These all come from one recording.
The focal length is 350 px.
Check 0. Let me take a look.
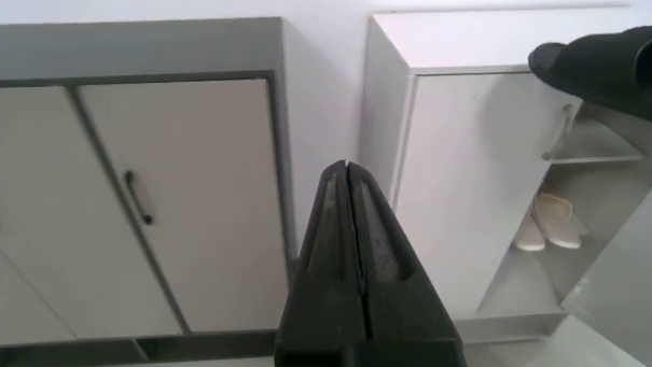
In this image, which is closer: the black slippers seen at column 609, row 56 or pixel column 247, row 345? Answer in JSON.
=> {"estimate": "black slippers seen at column 609, row 56"}
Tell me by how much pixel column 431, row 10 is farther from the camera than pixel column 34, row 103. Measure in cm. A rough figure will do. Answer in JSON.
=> {"estimate_cm": 22}
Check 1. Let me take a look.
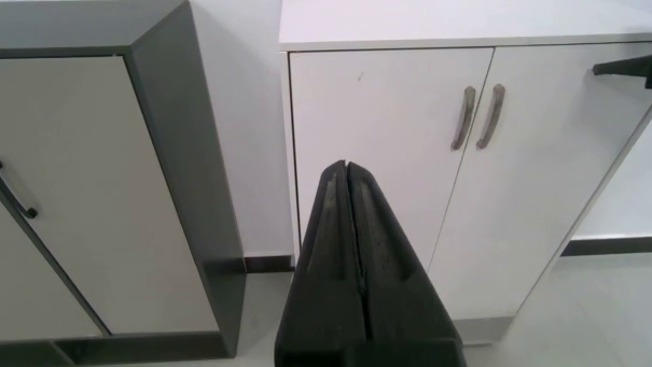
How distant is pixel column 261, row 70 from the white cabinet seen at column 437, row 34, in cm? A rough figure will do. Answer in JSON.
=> {"estimate_cm": 36}
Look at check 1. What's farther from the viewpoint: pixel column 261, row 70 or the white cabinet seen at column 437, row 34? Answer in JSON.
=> {"estimate": "pixel column 261, row 70"}
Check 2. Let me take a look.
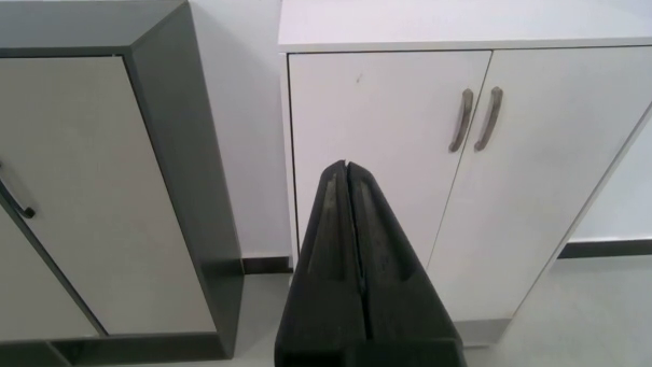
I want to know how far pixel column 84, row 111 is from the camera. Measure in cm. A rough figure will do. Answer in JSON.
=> {"estimate_cm": 40}
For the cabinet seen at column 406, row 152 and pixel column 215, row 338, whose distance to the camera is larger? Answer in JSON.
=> {"estimate": "pixel column 215, row 338"}
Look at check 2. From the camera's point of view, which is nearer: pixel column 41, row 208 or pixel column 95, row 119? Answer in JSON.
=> {"estimate": "pixel column 95, row 119"}
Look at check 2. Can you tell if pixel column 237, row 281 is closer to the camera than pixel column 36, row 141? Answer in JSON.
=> {"estimate": false}
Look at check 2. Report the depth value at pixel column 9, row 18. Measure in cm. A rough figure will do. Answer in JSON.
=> {"estimate_cm": 47}
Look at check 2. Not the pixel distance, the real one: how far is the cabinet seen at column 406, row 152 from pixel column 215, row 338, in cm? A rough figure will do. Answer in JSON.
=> {"estimate_cm": 59}
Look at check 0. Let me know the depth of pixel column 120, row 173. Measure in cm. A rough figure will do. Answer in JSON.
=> {"estimate_cm": 48}
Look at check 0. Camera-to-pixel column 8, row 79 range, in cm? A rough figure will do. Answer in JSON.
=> {"estimate_cm": 40}
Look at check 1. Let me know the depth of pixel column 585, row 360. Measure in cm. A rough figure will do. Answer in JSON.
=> {"estimate_cm": 86}
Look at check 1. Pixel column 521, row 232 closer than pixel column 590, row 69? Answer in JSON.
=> {"estimate": false}
